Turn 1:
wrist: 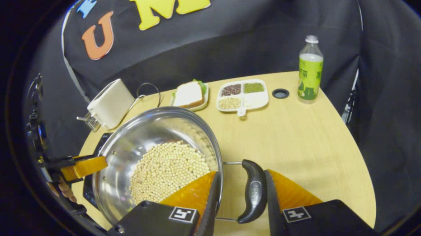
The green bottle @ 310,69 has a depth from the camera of 0.261 m.
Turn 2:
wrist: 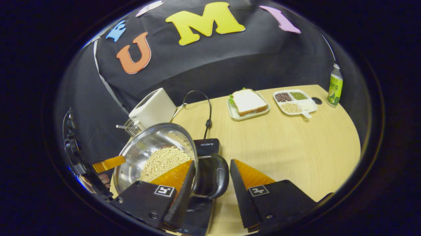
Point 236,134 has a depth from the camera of 0.315 m.
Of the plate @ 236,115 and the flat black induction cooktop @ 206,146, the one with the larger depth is the plate.
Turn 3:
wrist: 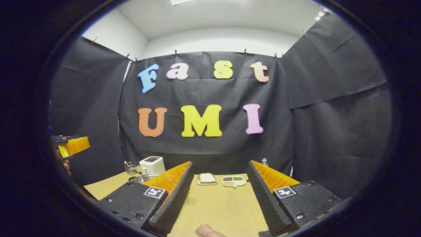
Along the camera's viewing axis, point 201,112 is 1.048 m out.
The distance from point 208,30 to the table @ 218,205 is 2.758 m.
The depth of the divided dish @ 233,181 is 0.691 m.
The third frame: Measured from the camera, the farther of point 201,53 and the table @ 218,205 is point 201,53.
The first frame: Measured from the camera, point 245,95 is 0.436 m away.
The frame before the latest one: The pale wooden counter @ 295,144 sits 0.210 m from the camera.
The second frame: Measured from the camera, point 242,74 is 0.502 m away.
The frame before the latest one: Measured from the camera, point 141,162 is 0.224 m away.
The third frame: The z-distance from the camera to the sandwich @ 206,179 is 0.713 m.
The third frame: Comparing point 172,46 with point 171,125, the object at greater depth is point 172,46.
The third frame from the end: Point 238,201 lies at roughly 0.226 m from the camera.
